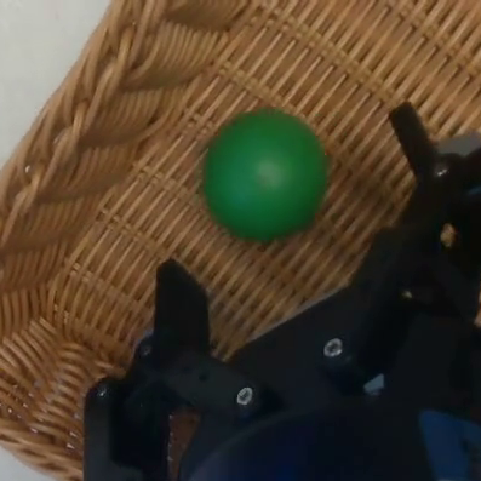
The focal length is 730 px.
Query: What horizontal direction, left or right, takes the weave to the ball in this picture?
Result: Right
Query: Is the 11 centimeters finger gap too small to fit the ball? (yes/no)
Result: No
